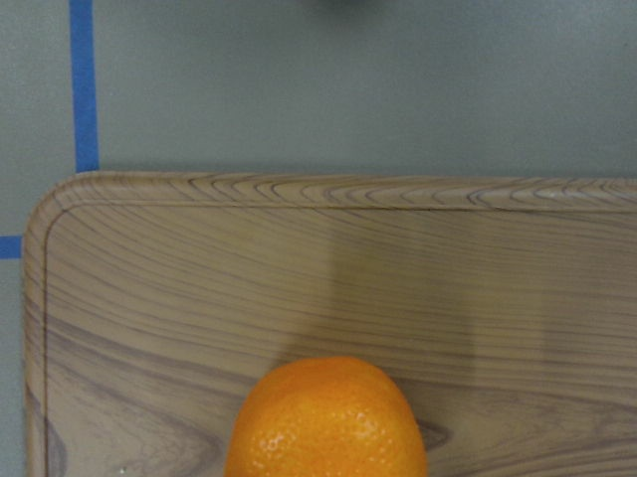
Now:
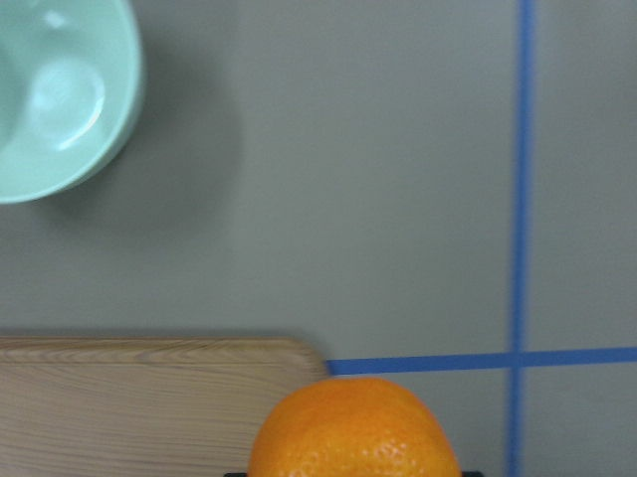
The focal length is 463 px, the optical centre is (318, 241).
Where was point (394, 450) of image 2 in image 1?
moved
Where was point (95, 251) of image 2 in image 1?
[390, 52]
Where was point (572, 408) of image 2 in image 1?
out of view
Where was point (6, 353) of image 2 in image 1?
[273, 189]
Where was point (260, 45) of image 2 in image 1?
out of view
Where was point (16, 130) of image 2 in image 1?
out of view
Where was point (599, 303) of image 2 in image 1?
out of view
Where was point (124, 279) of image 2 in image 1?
[432, 93]
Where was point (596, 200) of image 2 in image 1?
out of view
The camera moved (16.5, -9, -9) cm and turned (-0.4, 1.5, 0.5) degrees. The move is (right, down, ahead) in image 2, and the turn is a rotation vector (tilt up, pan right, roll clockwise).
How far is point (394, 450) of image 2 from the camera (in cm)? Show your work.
Same point in image 1: it moved, so can't triangulate
Estimated depth: about 14.0 cm
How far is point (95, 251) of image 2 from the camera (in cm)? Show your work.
Same point in image 1: (390, 52)
Lens distortion: small
Without the rotation = (390, 52) rotated by (0.4, -1.5, -0.5) degrees = (376, 48)
Disparity in x = 376 - 95 = 281 px
Pixels from centre = 376 - 318 = 58 px
Depth = (focal length * move right - pixels from centre * move ahead) / disparity = (463 * 16.5 - 58 * (-9)) / 281 = (7639.5 - (-522)) / 281 = 8161.5 / 281 = 29.0 cm
